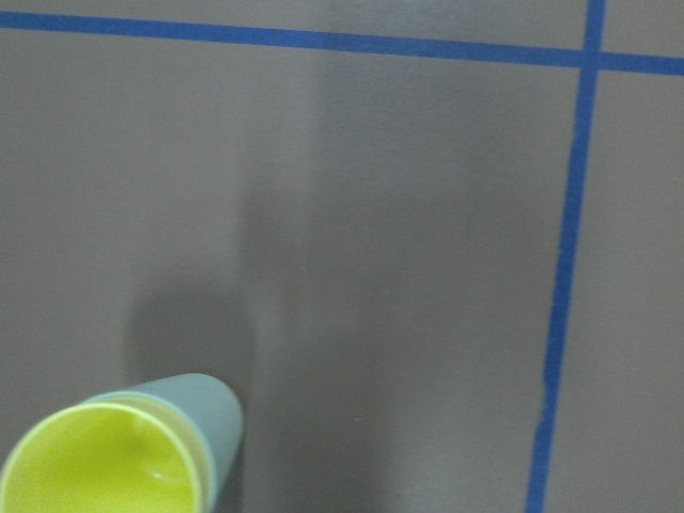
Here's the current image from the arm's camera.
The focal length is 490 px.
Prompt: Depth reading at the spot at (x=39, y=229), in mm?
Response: 291 millimeters

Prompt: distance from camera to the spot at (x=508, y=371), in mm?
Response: 275 millimeters

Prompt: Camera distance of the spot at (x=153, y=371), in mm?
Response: 285 millimeters

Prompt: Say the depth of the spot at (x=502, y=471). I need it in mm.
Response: 274 millimeters

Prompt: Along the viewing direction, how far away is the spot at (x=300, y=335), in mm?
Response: 281 millimeters

